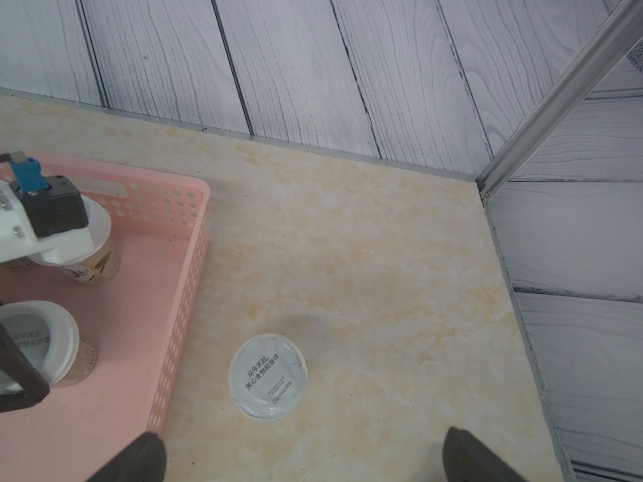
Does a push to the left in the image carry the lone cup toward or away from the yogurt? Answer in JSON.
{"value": "toward"}

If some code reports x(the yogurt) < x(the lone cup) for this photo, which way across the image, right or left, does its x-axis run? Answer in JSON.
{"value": "right"}

